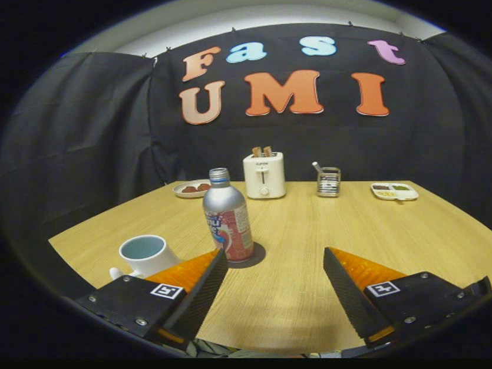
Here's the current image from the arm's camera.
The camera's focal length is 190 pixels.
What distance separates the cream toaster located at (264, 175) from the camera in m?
0.608 m
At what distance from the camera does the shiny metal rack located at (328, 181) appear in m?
0.631 m
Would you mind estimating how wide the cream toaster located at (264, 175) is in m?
0.132 m
